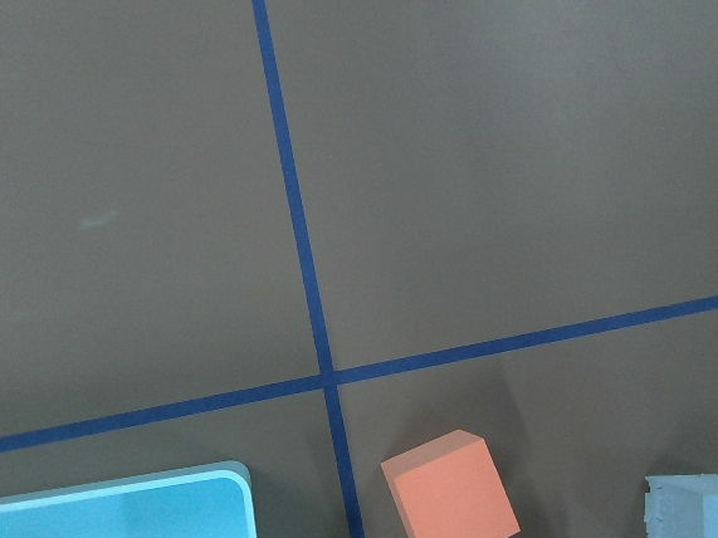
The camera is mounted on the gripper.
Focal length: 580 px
What's the distance from my viewpoint to the point at (717, 329)? Use meters. A rough figure will do. Tell me briefly.
Answer: About 0.46 metres from the camera.
Need depth of the point at (565, 52) from the camera. Use meters. A rough figure will do. Tell me briefly.
Answer: Depth: 0.48 metres.
how far away is the point at (474, 307) from the camera in this shot
Use meters. A rough figure will do. Tell me briefly.
Answer: About 0.44 metres from the camera.
How much distance separates the camera from the point at (196, 102)? Use meters. A rough figure will do. Tell me briefly.
Answer: 0.44 metres from the camera.
